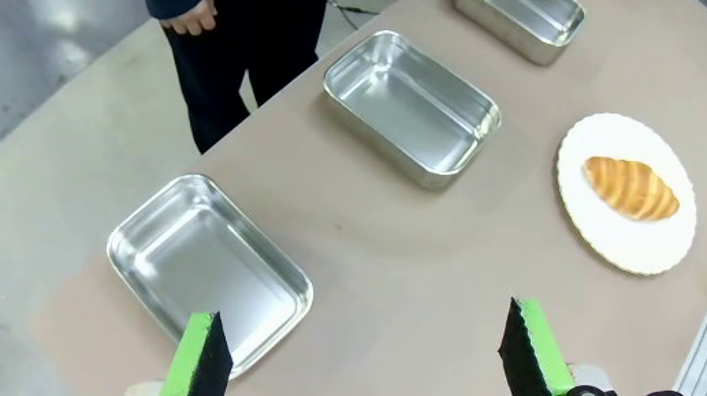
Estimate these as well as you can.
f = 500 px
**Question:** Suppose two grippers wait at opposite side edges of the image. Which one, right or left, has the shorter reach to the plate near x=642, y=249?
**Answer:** right

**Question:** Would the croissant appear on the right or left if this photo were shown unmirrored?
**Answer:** right

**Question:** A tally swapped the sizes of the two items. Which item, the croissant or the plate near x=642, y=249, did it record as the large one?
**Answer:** the croissant

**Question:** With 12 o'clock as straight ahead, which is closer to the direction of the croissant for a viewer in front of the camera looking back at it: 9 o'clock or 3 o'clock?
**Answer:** 9 o'clock

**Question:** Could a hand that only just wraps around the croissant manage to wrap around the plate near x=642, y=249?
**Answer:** no

